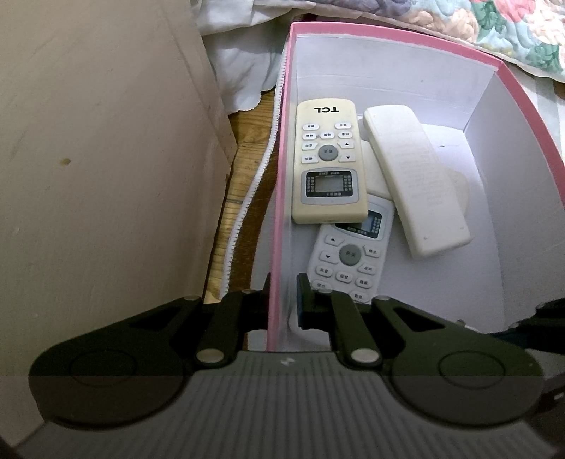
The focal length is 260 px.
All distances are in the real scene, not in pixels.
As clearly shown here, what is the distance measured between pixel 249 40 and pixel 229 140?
0.352ft

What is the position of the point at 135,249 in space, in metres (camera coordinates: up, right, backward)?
(-0.015, -0.073, -0.114)

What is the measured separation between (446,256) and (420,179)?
7.1 centimetres

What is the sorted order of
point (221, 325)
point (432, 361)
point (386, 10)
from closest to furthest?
point (432, 361) < point (221, 325) < point (386, 10)

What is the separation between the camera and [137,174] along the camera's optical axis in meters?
0.109

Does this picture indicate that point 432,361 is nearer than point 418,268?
Yes

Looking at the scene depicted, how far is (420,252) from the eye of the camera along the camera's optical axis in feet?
0.537

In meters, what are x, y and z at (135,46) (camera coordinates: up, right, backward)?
(0.078, -0.067, -0.085)

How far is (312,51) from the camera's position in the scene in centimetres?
18.8

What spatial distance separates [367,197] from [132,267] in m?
0.170

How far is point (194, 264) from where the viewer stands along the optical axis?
0.183 m

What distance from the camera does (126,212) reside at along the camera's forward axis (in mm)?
105

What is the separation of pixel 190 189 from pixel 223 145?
0.225 ft

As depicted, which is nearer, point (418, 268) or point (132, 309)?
point (132, 309)

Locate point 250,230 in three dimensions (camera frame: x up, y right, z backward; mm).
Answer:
(-10, -28, -220)

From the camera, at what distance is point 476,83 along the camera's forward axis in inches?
7.04

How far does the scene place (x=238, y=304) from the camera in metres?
0.091

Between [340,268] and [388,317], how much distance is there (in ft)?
0.342

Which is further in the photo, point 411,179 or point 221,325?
point 411,179

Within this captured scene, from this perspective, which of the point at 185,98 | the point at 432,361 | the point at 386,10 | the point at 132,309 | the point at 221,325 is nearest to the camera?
the point at 432,361

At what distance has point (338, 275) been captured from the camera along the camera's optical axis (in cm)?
17.6

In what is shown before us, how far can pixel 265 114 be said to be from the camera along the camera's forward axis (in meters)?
0.277

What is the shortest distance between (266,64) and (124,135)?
8.37 inches
